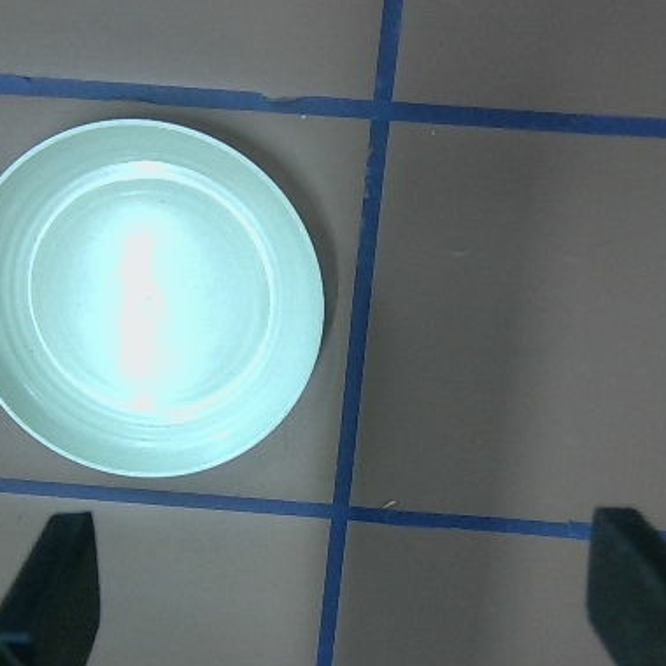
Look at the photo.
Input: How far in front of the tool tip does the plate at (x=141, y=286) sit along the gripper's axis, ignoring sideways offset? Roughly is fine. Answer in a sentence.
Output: The axial distance from the jaws to the plate at (x=141, y=286) is 30 centimeters.
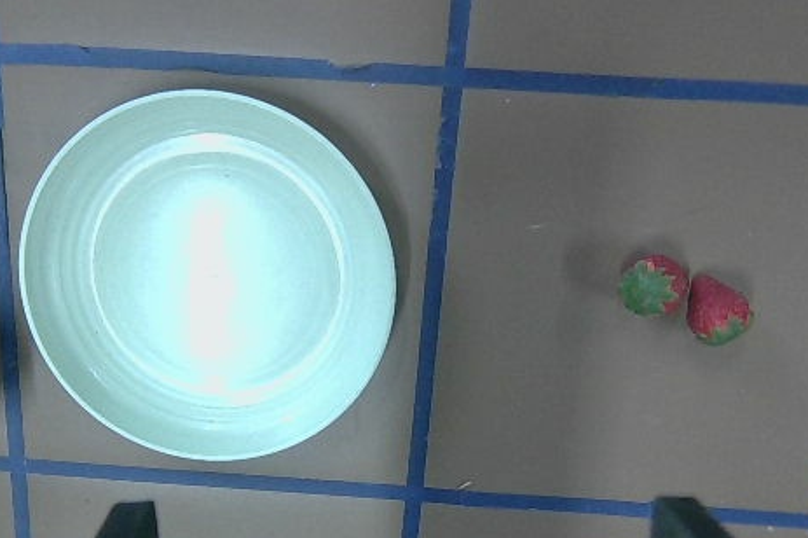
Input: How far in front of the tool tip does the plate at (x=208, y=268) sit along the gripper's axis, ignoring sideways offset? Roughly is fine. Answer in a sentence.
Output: The axial distance from the jaws to the plate at (x=208, y=268) is 28 centimeters.
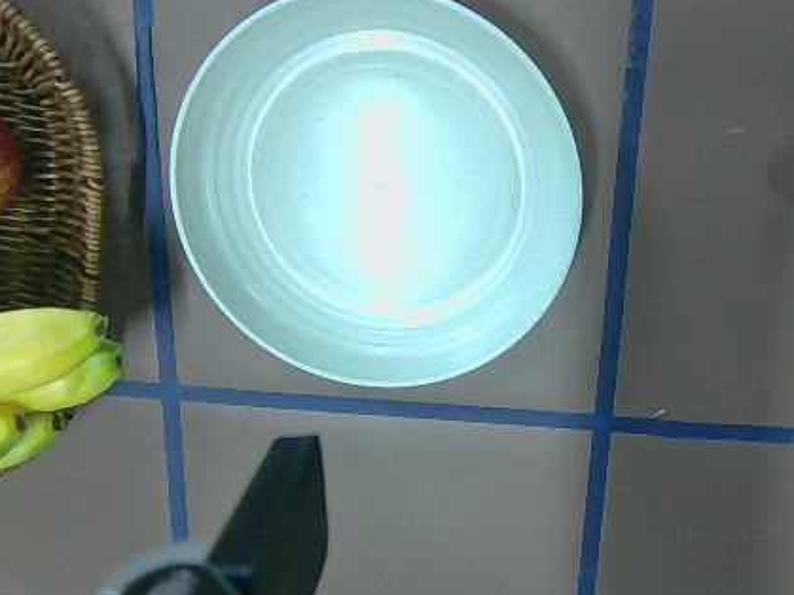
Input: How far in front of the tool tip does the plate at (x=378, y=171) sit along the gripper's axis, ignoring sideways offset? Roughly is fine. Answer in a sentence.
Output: The axial distance from the jaws to the plate at (x=378, y=171) is 28 centimeters.
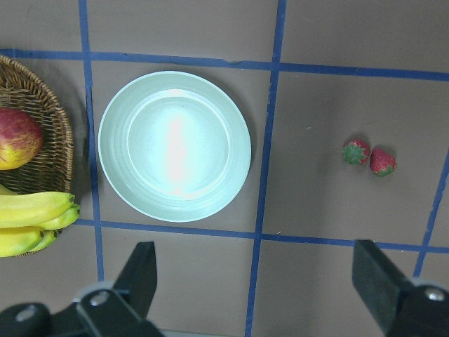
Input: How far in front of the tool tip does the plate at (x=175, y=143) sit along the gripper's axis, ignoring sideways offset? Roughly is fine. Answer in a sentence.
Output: The axial distance from the jaws to the plate at (x=175, y=143) is 28 centimeters.
